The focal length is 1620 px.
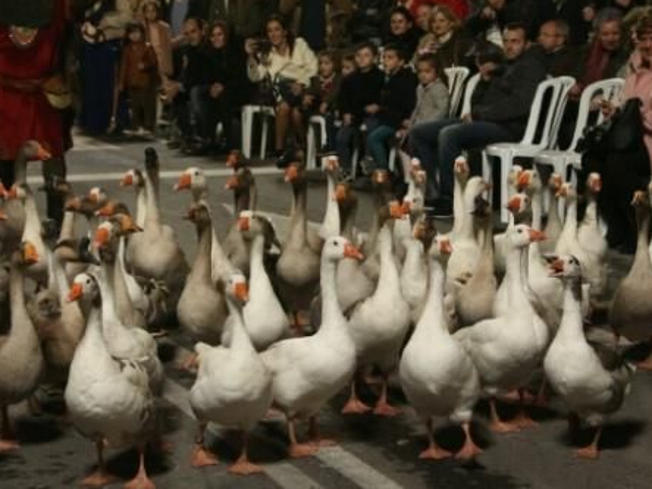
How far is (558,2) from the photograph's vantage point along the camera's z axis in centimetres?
1465

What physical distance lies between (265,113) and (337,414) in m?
9.80

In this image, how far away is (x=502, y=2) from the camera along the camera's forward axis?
15.5 metres

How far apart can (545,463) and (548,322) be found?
2.96 feet

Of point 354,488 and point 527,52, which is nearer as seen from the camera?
point 354,488

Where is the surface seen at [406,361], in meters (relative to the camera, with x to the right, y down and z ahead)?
(0.34, 0.50, 6.98)

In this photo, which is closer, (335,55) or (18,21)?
(18,21)

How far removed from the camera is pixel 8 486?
6.66m

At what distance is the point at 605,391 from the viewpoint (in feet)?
23.0

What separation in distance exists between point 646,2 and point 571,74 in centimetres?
138

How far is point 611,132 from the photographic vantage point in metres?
11.7

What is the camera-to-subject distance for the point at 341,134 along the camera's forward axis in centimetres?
1517

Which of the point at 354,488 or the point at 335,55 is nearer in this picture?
the point at 354,488

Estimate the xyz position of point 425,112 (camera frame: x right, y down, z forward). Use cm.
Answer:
(86, -115, 1414)

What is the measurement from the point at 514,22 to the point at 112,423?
26.3 feet

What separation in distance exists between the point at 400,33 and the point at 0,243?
20.5 feet

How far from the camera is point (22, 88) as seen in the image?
1107cm

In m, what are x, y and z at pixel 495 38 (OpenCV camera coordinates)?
(1.63, -1.98, 15.71)

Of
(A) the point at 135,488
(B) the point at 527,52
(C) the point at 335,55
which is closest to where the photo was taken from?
(A) the point at 135,488

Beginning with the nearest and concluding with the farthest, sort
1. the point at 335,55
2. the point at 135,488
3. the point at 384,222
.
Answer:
the point at 135,488, the point at 384,222, the point at 335,55

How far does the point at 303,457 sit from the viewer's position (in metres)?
7.06

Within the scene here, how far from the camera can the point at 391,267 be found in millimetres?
7677

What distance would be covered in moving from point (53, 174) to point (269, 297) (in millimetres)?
4085
